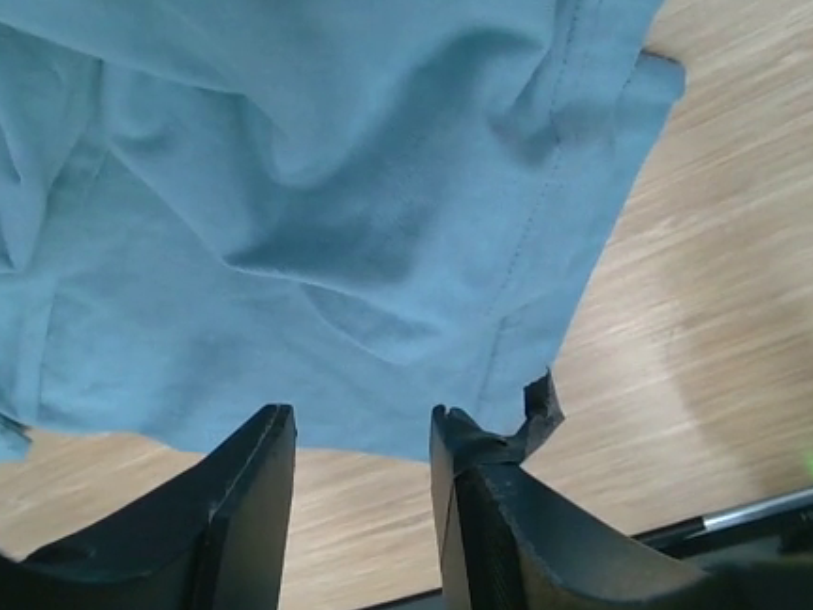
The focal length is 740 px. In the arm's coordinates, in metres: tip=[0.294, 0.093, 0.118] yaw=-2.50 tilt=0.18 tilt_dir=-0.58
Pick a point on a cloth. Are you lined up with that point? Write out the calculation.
Cloth: pixel (185, 153)
Spot straight below the gripper: (381, 218)
Offset right in the picture ~ -0.054 m
Offset up in the picture ~ 0.016 m
Picture right, in the arm's axes = (cos(yaw), sin(yaw)) = (cos(-2.50), sin(-2.50)) = (-0.801, -0.598)
Picture up, in the arm's axes = (-sin(yaw), cos(yaw)) = (0.598, -0.801)
Move = offset right * picture right + offset up * picture up = -0.054 * (-0.801, -0.598) + 0.016 * (0.598, -0.801) = (0.053, 0.019) m
New position = tip + move = (0.294, 0.093) + (0.053, 0.019) = (0.347, 0.112) m
Distance to move = sqrt(0.053**2 + 0.019**2) = 0.056 m
Lined up (within 0.02 m)? 0.056 >= 0.02, so no
